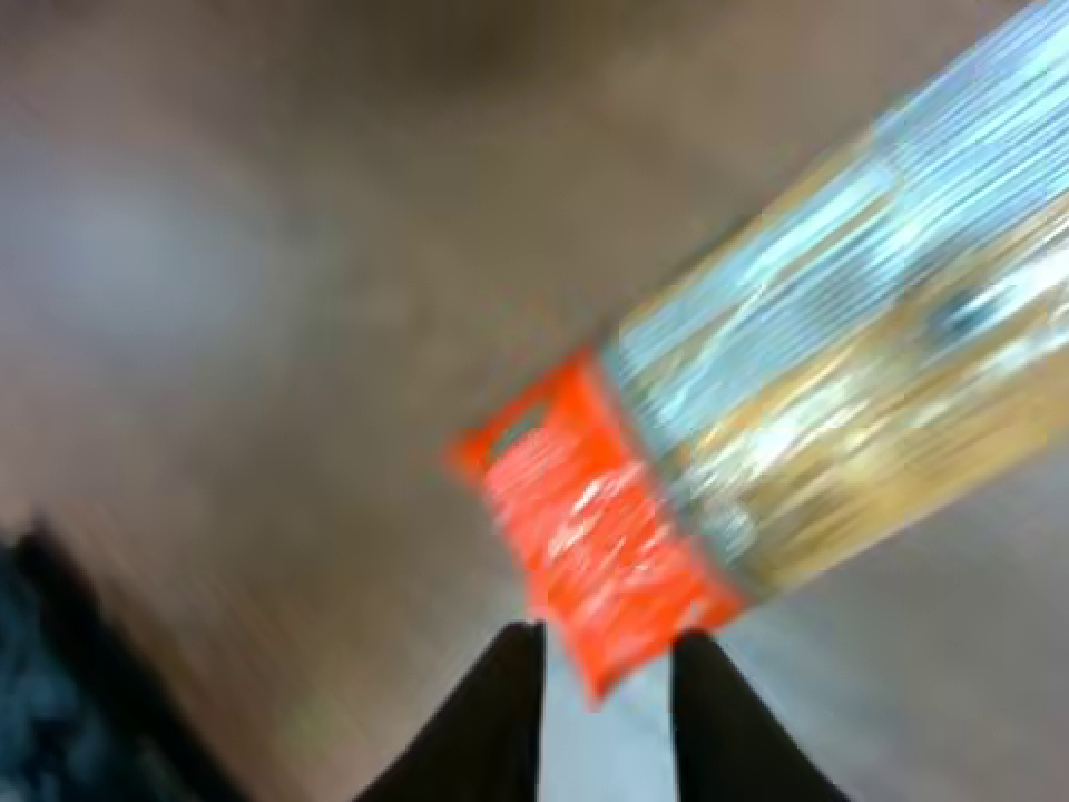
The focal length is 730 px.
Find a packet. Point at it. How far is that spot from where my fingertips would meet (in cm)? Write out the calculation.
Where the fingertips would meet: at (610, 663), depth: about 9.5 cm
Packet: at (911, 355), depth: about 18.4 cm
Forward = object depth - fingertip depth = 18.4 - 9.5 = 8.9 cm
Right of the fingertips: about 7.7 cm
Down from the fingertips: about -4.6 cm
Distance = sqrt(forward^2 + right^2 + down^2) = sqrt(8.9^2 + 7.7^2 + (-4.6)^2) = 12.6 cm
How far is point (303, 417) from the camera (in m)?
0.27
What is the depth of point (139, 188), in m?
0.30
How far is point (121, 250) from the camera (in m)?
0.30
